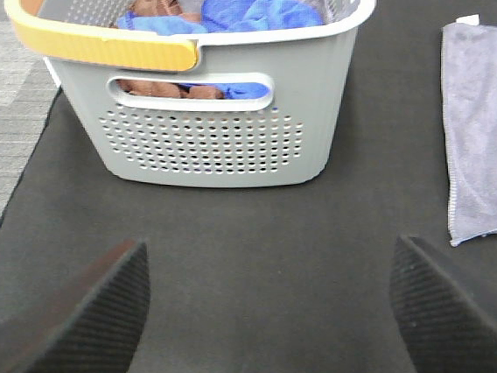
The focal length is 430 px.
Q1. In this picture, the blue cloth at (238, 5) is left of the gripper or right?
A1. From what I can see, left.

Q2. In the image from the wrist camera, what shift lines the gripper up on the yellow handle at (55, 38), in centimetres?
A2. Slide 13.5 cm to the left and 4.3 cm up.

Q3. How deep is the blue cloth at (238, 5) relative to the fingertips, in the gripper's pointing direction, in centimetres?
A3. 43.5 cm ahead.

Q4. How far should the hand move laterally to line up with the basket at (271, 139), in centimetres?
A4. Roughly 0.6 cm to the right.

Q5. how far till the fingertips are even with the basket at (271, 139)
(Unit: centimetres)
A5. 24.4 cm more.

